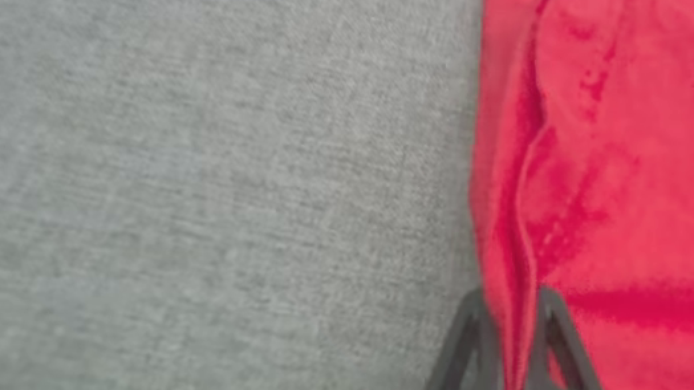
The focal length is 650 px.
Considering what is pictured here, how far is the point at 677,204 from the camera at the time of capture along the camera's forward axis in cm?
12.4

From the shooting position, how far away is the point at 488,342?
3.40 inches

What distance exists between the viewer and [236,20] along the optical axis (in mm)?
154

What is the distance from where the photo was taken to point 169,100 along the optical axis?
0.143 meters

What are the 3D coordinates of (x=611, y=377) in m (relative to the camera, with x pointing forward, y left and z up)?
(0.109, -0.047, -0.033)

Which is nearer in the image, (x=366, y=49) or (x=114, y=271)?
(x=114, y=271)

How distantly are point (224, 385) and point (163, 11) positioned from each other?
0.083m

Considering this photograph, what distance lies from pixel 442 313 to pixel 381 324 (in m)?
0.011

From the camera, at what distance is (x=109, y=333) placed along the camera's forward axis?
120 mm

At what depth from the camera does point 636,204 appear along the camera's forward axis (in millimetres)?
123

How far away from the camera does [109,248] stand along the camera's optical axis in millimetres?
127

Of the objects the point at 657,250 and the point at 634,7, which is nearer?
the point at 657,250

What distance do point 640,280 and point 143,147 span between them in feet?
0.318

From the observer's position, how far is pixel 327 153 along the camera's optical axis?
136mm

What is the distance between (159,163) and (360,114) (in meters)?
0.039

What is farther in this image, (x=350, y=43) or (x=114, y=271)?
(x=350, y=43)

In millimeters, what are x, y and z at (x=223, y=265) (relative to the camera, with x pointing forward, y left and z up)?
(125, 21, -13)

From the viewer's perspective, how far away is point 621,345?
11.1 cm

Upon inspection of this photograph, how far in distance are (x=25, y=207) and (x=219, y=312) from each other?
0.129ft

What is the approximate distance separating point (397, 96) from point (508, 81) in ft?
0.079

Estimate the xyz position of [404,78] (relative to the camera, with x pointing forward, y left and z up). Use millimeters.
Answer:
(146, -12, 25)
